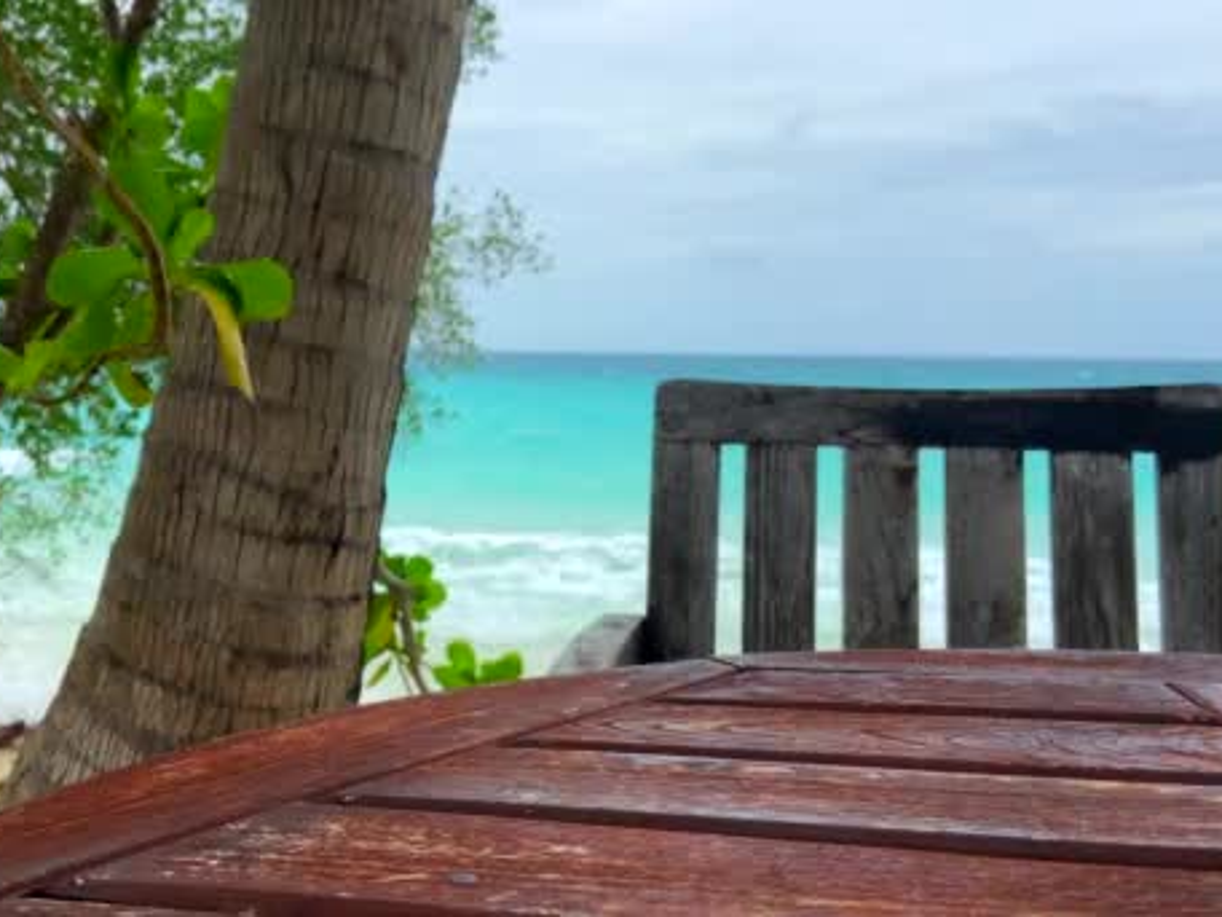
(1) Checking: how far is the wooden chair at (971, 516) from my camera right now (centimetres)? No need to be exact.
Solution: About 214 cm from the camera.
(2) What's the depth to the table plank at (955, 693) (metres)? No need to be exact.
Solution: Roughly 1.49 m from the viewpoint.
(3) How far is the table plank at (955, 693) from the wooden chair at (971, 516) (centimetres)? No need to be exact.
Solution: Around 68 cm.
